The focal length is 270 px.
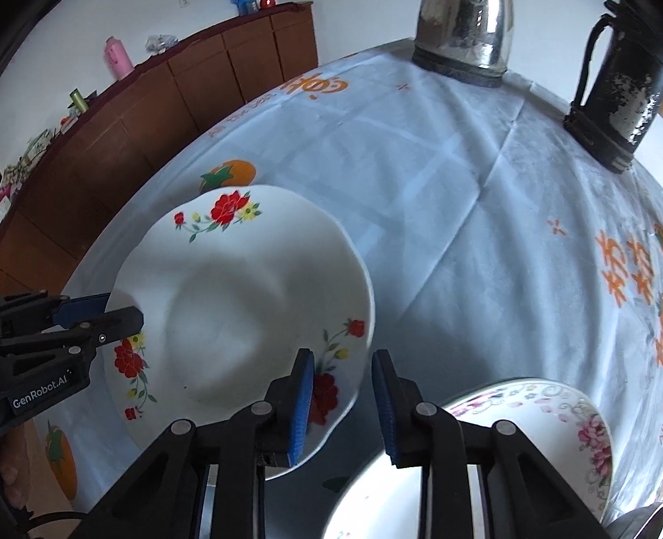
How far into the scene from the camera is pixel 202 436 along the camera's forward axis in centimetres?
6.7

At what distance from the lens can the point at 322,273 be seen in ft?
0.498

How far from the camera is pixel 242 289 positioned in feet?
0.551

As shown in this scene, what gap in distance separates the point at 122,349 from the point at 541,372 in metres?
0.274

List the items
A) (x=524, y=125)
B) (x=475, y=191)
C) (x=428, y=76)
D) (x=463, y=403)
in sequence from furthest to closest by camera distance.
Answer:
1. (x=428, y=76)
2. (x=524, y=125)
3. (x=475, y=191)
4. (x=463, y=403)

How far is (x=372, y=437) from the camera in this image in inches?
4.79

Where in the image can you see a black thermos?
(617, 82)

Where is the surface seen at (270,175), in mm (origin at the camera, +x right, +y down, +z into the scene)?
(-52, -81, 216)

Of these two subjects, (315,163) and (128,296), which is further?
(315,163)

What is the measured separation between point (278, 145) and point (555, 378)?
297mm

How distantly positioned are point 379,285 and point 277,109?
0.244 meters

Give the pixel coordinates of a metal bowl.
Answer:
[644,524]

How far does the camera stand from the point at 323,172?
8.31 inches

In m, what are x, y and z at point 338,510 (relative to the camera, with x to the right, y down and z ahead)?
(0.002, 0.094, 0.074)

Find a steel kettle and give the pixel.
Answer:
[465, 30]

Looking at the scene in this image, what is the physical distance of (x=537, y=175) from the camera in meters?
0.199

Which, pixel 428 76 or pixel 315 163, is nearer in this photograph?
pixel 315 163

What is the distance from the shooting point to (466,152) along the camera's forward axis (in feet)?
0.703

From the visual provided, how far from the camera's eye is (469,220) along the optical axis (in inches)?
7.04

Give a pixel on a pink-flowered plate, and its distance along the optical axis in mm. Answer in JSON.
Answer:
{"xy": [534, 424], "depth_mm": 99}

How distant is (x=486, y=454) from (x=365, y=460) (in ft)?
0.263
